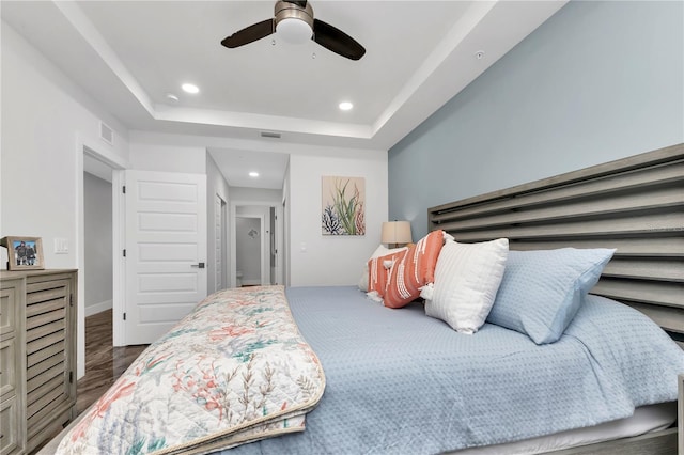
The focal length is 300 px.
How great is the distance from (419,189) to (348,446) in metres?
2.81

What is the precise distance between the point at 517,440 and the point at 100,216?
254 inches

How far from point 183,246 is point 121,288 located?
79 centimetres

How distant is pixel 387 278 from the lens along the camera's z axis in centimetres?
213

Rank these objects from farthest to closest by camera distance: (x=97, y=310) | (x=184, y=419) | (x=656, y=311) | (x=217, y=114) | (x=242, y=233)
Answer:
(x=242, y=233) > (x=97, y=310) > (x=217, y=114) > (x=656, y=311) > (x=184, y=419)

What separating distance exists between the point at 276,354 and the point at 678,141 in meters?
1.80

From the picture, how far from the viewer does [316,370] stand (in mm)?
924

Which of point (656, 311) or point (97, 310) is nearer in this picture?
point (656, 311)

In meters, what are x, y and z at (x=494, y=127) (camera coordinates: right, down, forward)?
(1.16, -0.76, 2.25)

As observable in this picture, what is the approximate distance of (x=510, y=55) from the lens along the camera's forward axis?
210cm

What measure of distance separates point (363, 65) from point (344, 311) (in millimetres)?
2027

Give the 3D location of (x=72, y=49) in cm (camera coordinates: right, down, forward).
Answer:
(-184, -122, 202)

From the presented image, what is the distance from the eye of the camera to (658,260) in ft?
4.17

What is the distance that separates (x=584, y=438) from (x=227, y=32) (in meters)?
2.97

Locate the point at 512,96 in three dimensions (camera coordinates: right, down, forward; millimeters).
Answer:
(1202, -923, 2084)

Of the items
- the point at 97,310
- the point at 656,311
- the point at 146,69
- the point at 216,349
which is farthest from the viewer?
the point at 97,310

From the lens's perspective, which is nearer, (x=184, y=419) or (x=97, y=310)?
(x=184, y=419)

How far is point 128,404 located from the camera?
0.80 m

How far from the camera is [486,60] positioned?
2.20 m

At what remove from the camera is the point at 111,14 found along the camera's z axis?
6.31ft

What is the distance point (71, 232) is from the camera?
2316 mm

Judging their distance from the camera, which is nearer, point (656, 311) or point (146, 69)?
point (656, 311)

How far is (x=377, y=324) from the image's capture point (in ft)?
4.75
